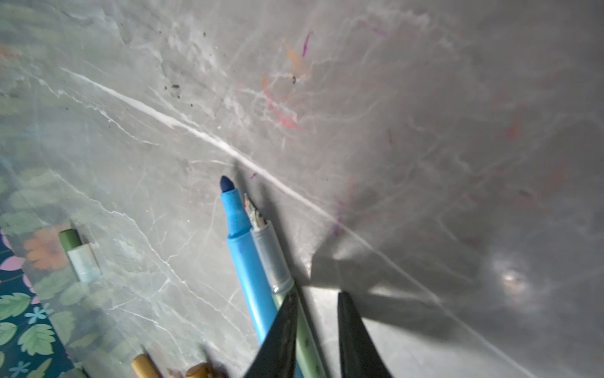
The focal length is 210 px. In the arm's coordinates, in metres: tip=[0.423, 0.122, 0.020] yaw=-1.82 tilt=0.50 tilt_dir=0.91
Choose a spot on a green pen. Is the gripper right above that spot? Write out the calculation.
Green pen: at (280, 278)
Going straight down, the gripper lands at: (320, 291)
Gap right in the picture ≈ -0.016 m
Gap up in the picture ≈ 0.007 m
Picture right, in the arm's axes = (cos(yaw), sin(yaw)) = (cos(-1.82), sin(-1.82)) = (-0.247, -0.969)
Picture up, in the arm's axes = (-sin(yaw), cos(yaw)) = (0.969, -0.247)
Move = gap right · picture right + gap up · picture up = -0.016 · (-0.247, -0.969) + 0.007 · (0.969, -0.247) = (0.011, 0.014) m
New position = tip + move = (0.423, 0.122) + (0.011, 0.014) = (0.434, 0.136) m
Length of the move = √(0.011² + 0.014²) = 0.018 m
Lined up (within 0.02 m)? 0.018 < 0.02, so yes
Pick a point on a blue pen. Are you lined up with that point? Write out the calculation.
Blue pen: at (244, 254)
Going straight down, the gripper lands at: (320, 291)
Gap right in the picture ≈ -0.031 m
Gap up in the picture ≈ 0.018 m
Picture right, in the arm's axes = (cos(yaw), sin(yaw)) = (cos(-1.82), sin(-1.82)) = (-0.247, -0.969)
Picture up, in the arm's axes = (-sin(yaw), cos(yaw)) = (0.969, -0.247)
Move = gap right · picture right + gap up · picture up = -0.031 · (-0.247, -0.969) + 0.018 · (0.969, -0.247) = (0.025, 0.026) m
New position = tip + move = (0.423, 0.122) + (0.025, 0.026) = (0.448, 0.148) m
Length of the move = √(0.025² + 0.026²) = 0.036 m
Lined up (within 0.02 m)? 0.036 ≥ 0.02, so no
